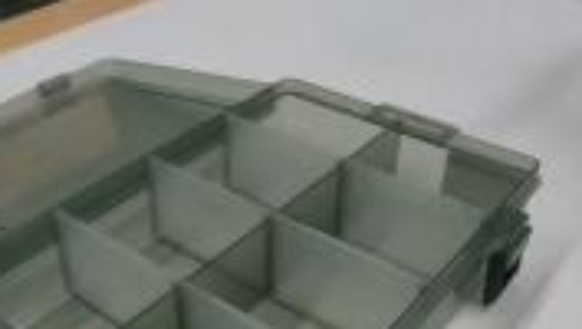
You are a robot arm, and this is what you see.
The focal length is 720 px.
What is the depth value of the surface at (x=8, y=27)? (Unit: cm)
Approx. 57.7 cm.
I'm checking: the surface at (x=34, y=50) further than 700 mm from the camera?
No.
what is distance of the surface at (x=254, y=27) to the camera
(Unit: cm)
Approx. 53.7 cm.
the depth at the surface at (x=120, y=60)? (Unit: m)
Approx. 0.439 m.
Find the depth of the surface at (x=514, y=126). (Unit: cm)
Approx. 41.3 cm.
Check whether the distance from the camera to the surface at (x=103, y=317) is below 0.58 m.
Yes.
